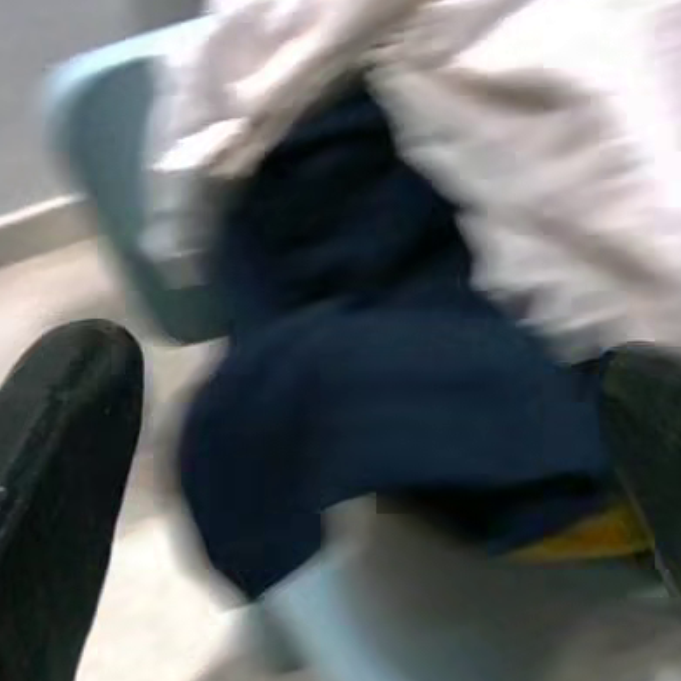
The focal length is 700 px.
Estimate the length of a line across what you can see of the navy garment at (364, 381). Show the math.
Real span ≈ 13.8 cm
Opposite edges: (194, 515), (475, 295)
Span in pixels = √((475 - 194)² + (515 - 295)²) = 357 px
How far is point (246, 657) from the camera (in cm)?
82.4
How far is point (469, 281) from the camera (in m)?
0.24
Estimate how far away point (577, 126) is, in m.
0.20
